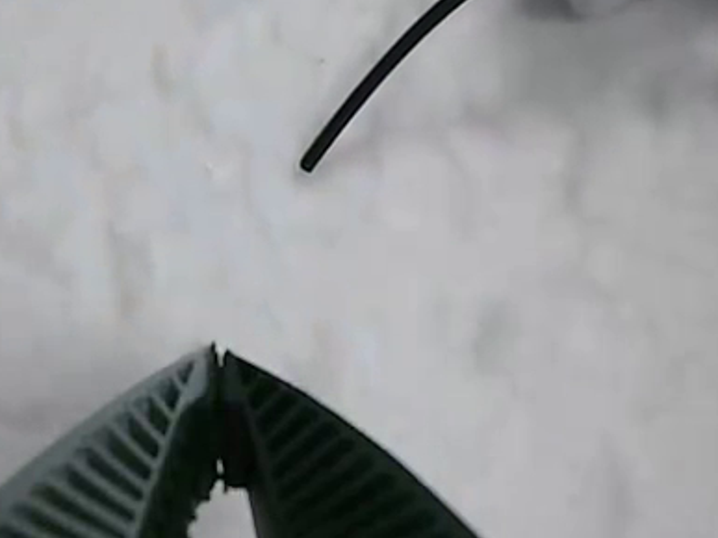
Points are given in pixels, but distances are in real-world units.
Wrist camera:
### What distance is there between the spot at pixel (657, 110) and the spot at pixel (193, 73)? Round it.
Roughly 0.09 metres.

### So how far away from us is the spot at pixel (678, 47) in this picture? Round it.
The spot at pixel (678, 47) sits about 0.16 metres away.

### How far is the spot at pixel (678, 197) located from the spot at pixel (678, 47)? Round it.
Estimated: 0.03 metres.

